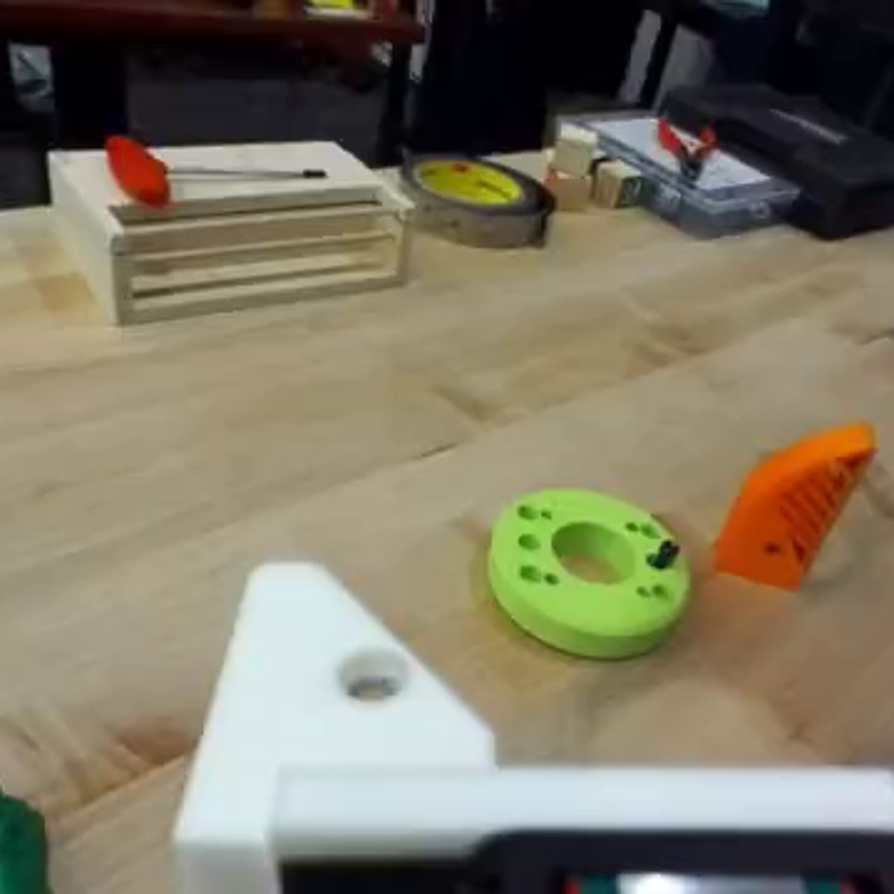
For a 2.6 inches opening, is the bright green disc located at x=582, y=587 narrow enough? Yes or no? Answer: no
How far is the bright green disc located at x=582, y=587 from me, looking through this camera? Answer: 14.6 inches
